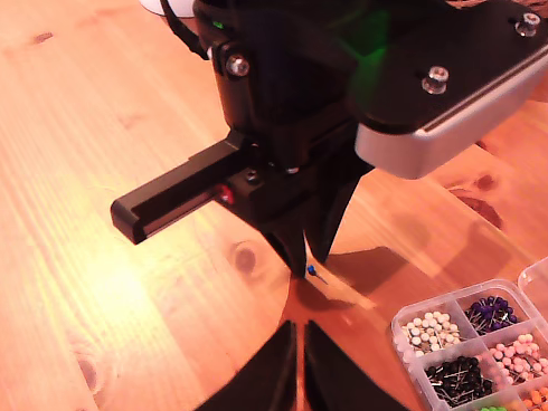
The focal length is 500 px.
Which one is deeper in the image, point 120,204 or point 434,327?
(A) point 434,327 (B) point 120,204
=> (A) point 434,327
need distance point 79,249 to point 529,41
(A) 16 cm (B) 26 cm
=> (B) 26 cm
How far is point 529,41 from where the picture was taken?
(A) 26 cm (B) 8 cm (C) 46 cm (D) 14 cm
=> (D) 14 cm
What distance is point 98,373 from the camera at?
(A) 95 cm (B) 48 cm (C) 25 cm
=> (C) 25 cm
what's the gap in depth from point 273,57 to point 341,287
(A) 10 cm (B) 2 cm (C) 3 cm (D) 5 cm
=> (A) 10 cm
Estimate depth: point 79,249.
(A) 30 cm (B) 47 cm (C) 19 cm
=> (A) 30 cm
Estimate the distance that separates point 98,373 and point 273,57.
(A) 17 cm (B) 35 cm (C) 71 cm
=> (A) 17 cm
